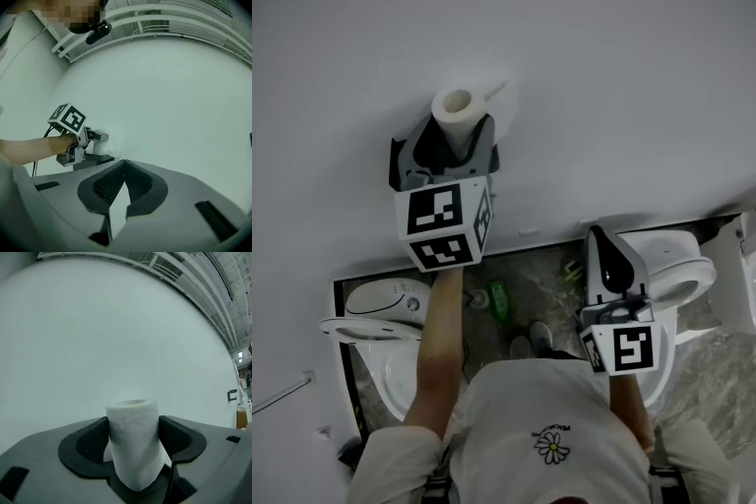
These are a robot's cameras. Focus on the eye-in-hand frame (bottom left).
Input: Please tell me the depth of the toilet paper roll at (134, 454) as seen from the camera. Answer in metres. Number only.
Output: 0.070
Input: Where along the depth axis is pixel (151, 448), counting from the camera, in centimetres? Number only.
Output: 7.3
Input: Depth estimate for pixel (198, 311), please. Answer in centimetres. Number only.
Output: 84.8
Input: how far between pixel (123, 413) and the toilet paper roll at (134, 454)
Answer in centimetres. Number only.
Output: 4.8
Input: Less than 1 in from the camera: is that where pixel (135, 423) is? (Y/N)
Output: N
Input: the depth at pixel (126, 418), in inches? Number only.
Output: 2.9
